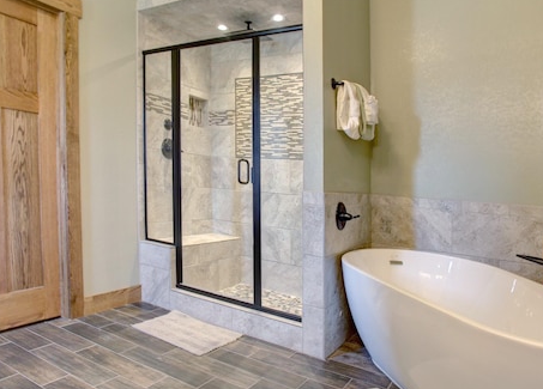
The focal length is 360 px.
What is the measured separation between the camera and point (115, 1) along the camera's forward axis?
289 cm

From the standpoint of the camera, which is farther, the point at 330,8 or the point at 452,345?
the point at 330,8

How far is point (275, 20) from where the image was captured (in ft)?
10.6

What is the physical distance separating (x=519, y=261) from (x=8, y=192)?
3382mm

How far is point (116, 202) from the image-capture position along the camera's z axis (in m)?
2.90

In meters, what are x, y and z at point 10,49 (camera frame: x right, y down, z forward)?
(-1.69, -0.93, 2.36)

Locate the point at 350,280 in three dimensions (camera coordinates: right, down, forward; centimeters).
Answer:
(44, 49, 202)

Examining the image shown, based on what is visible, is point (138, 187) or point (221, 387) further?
point (138, 187)

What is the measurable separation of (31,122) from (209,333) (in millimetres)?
1880

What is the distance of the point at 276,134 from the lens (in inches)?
145

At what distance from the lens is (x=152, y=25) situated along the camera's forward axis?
10.3 ft

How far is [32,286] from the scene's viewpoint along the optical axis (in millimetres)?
2460

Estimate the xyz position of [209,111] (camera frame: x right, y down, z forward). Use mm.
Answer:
(-705, -923, 4101)

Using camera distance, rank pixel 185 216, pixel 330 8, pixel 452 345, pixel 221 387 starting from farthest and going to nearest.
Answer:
pixel 185 216
pixel 330 8
pixel 221 387
pixel 452 345

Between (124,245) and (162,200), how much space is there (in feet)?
1.68

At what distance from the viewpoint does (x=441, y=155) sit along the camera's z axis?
8.61ft

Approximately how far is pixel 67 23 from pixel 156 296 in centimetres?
213

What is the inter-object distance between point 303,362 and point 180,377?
0.70 meters

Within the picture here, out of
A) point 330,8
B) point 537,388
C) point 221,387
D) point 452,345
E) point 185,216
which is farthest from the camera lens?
point 185,216

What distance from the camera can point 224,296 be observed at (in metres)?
2.70

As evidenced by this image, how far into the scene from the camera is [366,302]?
1.87 meters

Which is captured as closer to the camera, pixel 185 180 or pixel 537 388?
pixel 537 388

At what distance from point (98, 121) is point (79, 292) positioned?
129 cm
